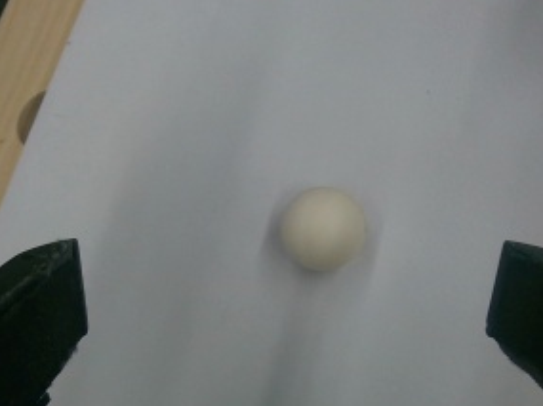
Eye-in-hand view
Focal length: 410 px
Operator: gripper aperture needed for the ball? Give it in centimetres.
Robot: 3.9 centimetres
